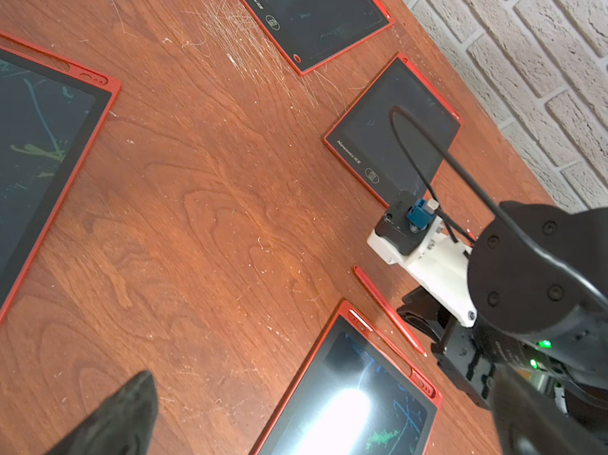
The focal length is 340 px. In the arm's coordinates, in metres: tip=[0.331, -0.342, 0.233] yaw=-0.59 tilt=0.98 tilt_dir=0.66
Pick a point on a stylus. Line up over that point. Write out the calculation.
Stylus: pixel (359, 274)
Spot straight below the gripper: (214, 364)
Offset right in the picture ≈ 0.136 m
Offset up in the picture ≈ 0.078 m
Picture right, in the arm's axes = (cos(yaw), sin(yaw)) = (cos(-0.59), sin(-0.59)) = (0.831, -0.556)
Picture up, in the arm's axes = (-sin(yaw), cos(yaw)) = (0.556, 0.831)
Move = offset right × picture right + offset up × picture up = 0.136 × (0.831, -0.556) + 0.078 × (0.556, 0.831) = (0.156, -0.011) m
New position = tip + move = (0.331, -0.342) + (0.156, -0.011) = (0.487, -0.353) m
Distance to move = √(0.156² + (-0.011)²) = 0.156 m
Lined up before moving (within 0.02 m)? 0.156 ≥ 0.02, so no
